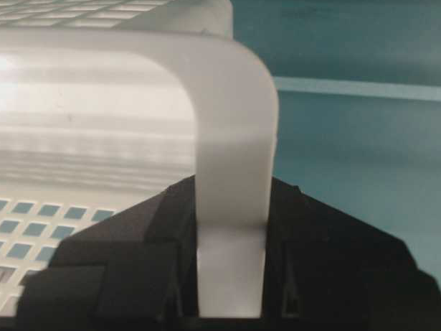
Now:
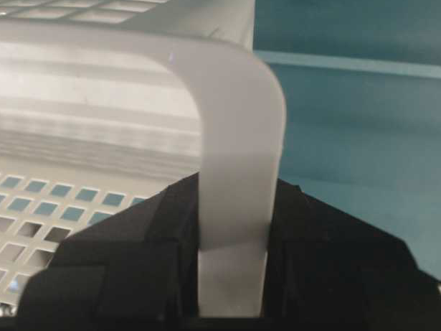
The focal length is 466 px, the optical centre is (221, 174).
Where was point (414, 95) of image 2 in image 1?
[437, 125]
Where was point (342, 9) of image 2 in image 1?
[346, 24]
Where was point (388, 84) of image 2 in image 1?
[404, 112]
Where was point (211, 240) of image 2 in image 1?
moved
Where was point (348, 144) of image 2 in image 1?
[357, 183]
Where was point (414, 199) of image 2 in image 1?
[436, 241]
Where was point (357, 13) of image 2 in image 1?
[365, 28]
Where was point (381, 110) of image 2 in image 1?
[397, 143]
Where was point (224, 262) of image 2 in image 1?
moved
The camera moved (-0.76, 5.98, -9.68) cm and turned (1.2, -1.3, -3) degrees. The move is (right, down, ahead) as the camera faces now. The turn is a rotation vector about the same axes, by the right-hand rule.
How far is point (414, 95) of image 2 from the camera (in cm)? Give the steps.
Match in image 1: (437, 125)
Lens distortion: small
With the camera's turn undone = (437, 125) rotated by (-1.2, 1.3, 3) degrees = (452, 146)
Parallax in y = 146 - 95 = 51 px
Pixels from centre = 146 - 174 = -28 px
Depth = (focal length * move down - pixels from centre * move ahead) / parallax = (466 * 5.98 - (-28) * (-9.68)) / 51 = (2786.68 - 271.04) / 51 = 2515.64 / 51 = 49.3 cm
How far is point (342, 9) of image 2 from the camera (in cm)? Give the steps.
Match in image 1: (346, 24)
Lens distortion: small
With the camera's turn undone = (346, 24) rotated by (-1.2, 1.3, 3) degrees = (364, 41)
Parallax in y = 41 - 9 = 32 px
Pixels from centre = 41 - 174 = -133 px
Depth = (focal length * move down - pixels from centre * move ahead) / parallax = (466 * 5.98 - (-133) * (-9.68)) / 32 = (2786.68 - 1287.44) / 32 = 1499.24 / 32 = 46.9 cm
